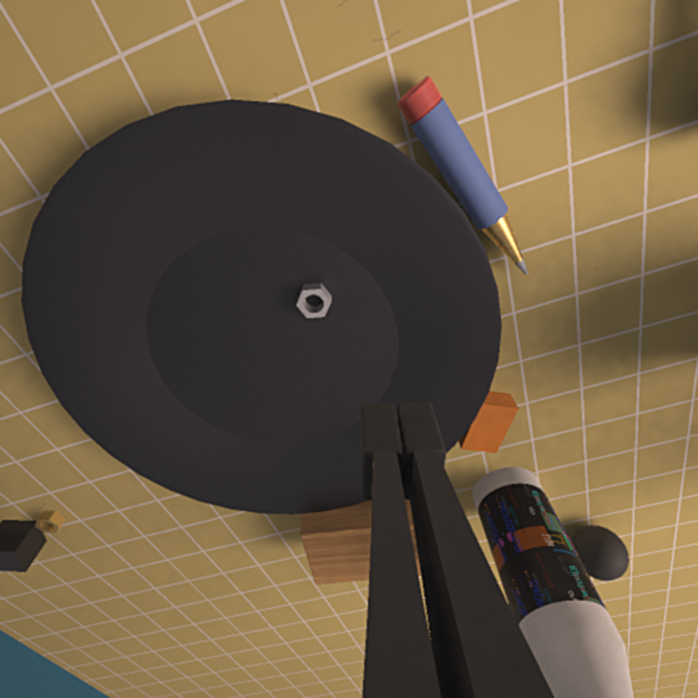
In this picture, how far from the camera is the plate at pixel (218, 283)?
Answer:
Approx. 21.5 cm
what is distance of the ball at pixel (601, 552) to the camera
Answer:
Approx. 30.4 cm
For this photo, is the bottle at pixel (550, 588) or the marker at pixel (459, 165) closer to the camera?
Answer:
The marker
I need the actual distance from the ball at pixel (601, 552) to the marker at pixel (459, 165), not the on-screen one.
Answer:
Approx. 30.3 cm
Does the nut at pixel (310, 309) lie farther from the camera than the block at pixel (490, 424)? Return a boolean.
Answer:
False
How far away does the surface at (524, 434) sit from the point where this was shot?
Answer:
Approx. 28.1 cm
